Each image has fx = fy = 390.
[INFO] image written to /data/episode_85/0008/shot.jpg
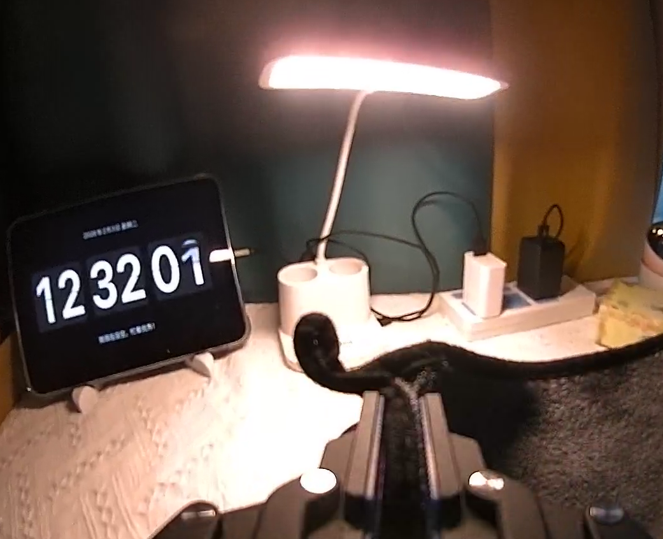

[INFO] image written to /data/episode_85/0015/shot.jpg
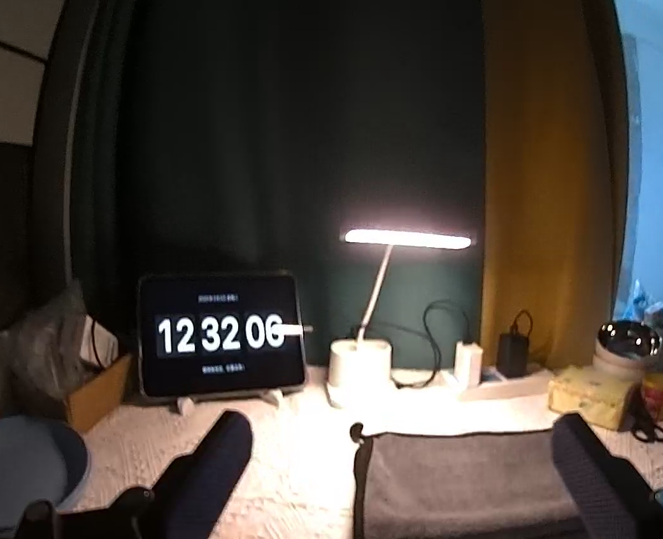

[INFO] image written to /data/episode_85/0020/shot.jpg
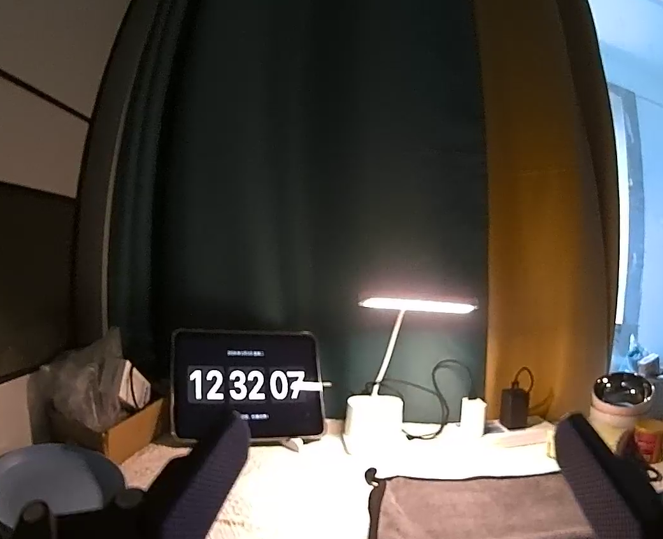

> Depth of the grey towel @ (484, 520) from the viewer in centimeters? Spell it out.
thirty-five centimetres
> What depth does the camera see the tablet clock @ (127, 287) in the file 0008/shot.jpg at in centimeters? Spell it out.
thirty-five centimetres
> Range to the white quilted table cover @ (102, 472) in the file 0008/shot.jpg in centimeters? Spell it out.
twenty-four centimetres
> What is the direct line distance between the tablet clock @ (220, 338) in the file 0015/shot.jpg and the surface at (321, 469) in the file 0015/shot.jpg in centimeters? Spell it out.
twenty-five centimetres
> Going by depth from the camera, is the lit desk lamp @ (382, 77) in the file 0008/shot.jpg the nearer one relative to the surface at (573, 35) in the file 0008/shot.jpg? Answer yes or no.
yes
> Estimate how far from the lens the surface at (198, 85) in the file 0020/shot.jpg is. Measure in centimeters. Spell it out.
sixty-four centimetres
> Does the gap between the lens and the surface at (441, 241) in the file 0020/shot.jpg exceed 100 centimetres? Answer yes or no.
no
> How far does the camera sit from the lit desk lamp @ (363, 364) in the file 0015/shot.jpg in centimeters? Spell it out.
fifty-six centimetres
